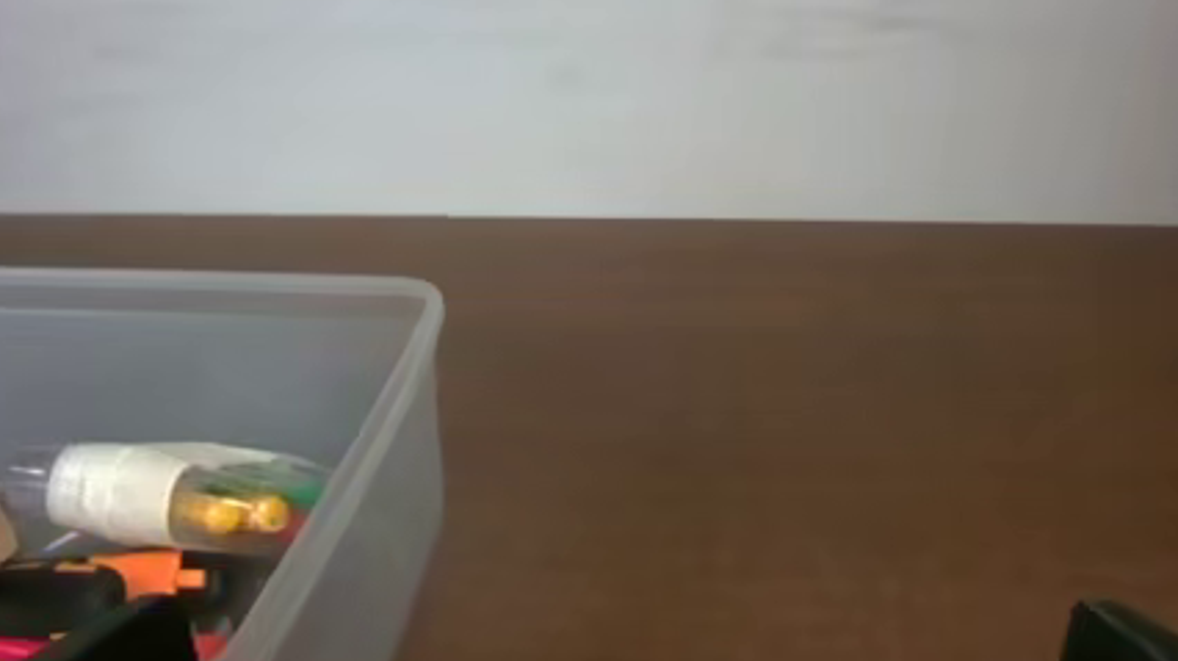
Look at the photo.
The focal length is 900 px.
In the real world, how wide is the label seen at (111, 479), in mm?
31 millimetres
